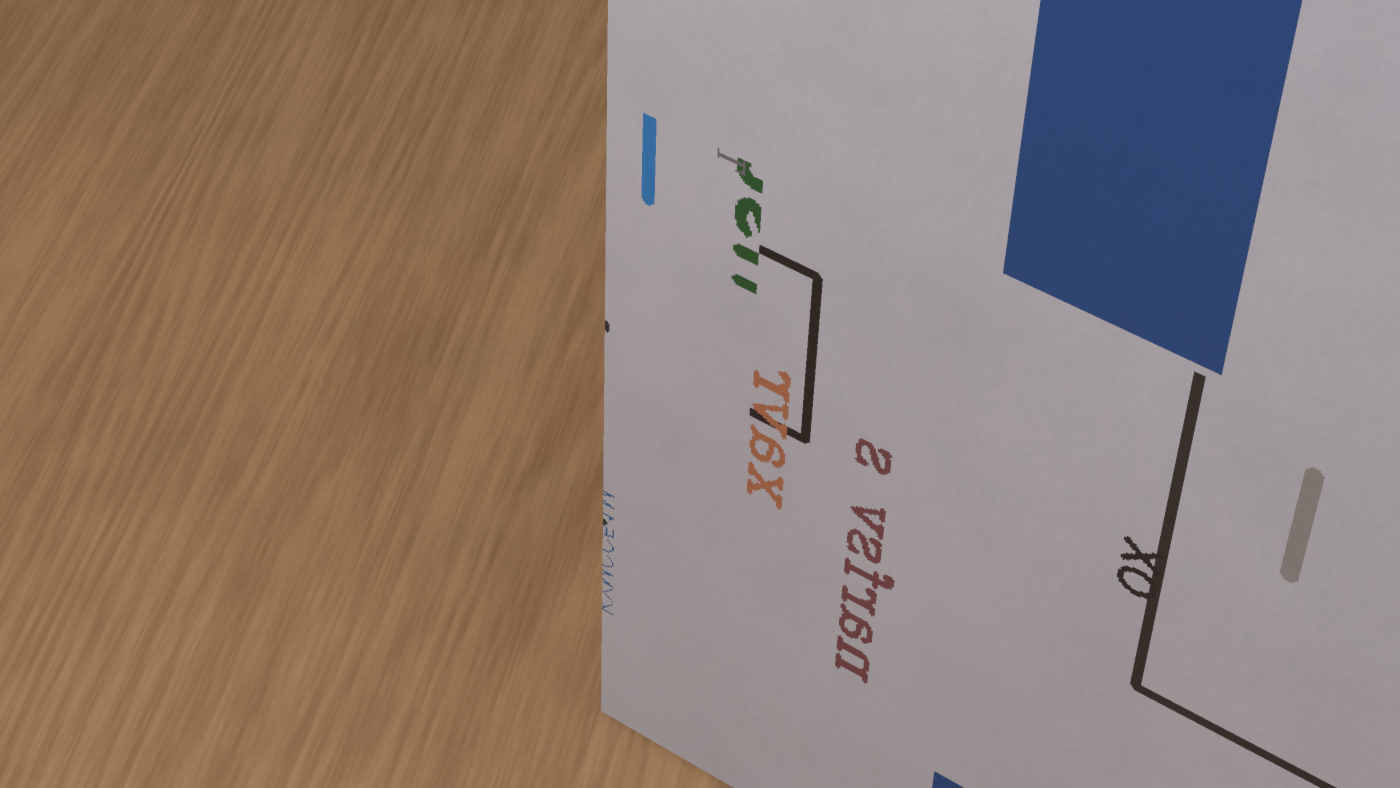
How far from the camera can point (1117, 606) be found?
35.9 cm

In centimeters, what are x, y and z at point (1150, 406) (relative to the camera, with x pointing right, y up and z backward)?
(5.3, -0.1, -33.6)

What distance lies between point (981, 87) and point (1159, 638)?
79mm

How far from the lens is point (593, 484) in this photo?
1.587 ft

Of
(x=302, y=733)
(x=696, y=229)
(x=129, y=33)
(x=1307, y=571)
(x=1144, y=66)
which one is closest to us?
(x=1144, y=66)

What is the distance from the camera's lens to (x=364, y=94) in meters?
0.561

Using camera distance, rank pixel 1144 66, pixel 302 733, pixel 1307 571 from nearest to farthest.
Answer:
pixel 1144 66 < pixel 1307 571 < pixel 302 733

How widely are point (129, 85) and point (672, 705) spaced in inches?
7.86

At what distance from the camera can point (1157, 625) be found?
0.357 m

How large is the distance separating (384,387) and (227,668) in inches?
2.71

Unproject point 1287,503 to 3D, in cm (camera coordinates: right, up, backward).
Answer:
(6.9, -1.3, -33.1)

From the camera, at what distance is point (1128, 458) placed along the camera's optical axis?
343mm

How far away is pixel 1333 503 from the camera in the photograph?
327 millimetres

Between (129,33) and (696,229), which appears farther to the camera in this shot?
(129,33)

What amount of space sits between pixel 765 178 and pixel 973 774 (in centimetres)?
9.6

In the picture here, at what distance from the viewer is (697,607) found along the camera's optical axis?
16.32 inches

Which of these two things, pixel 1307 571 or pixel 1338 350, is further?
pixel 1307 571

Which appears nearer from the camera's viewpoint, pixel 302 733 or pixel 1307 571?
pixel 1307 571

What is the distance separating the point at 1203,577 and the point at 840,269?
5.9 cm

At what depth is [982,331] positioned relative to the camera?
34.6cm

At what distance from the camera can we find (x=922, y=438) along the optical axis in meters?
0.363

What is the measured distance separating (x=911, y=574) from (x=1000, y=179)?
71 mm

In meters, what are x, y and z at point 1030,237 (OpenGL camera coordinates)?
(0.039, 0.018, -0.332)
